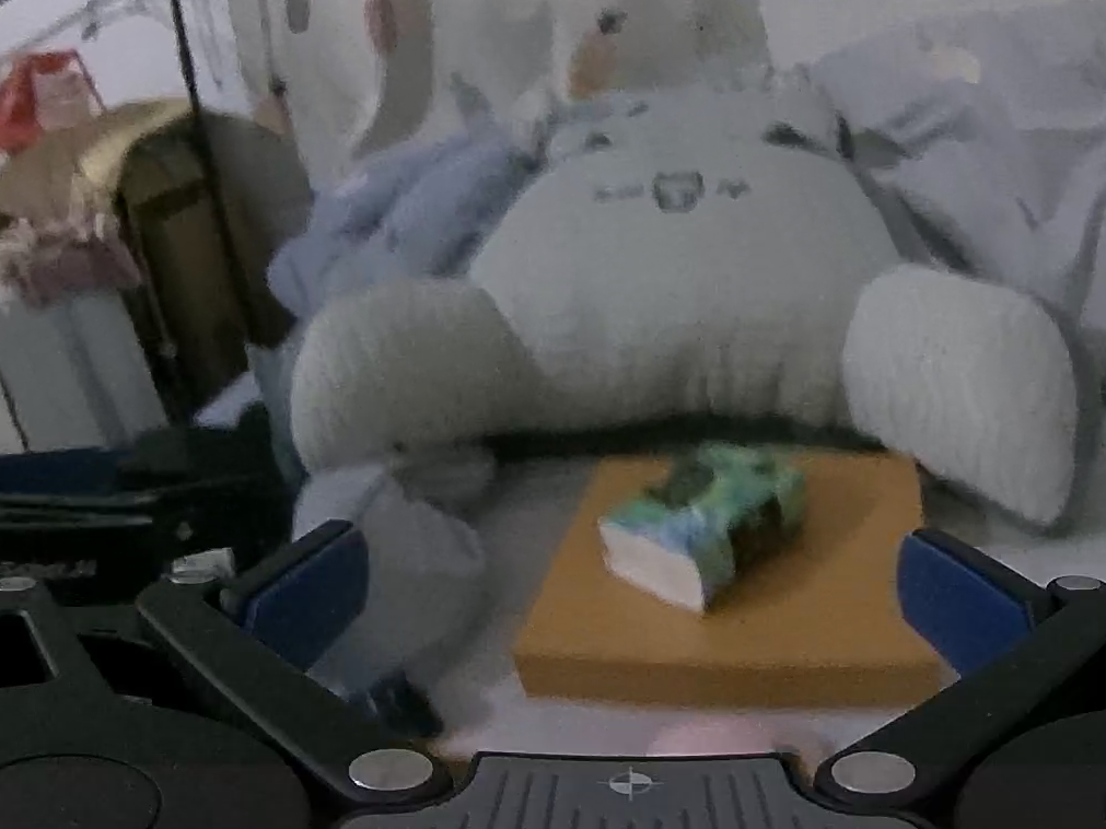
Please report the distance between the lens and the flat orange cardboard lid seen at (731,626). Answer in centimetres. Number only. 52.4
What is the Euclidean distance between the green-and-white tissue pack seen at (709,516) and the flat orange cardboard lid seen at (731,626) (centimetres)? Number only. 7.8
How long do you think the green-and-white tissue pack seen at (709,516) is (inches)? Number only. 5.6
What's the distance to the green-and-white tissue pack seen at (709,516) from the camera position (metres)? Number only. 0.556
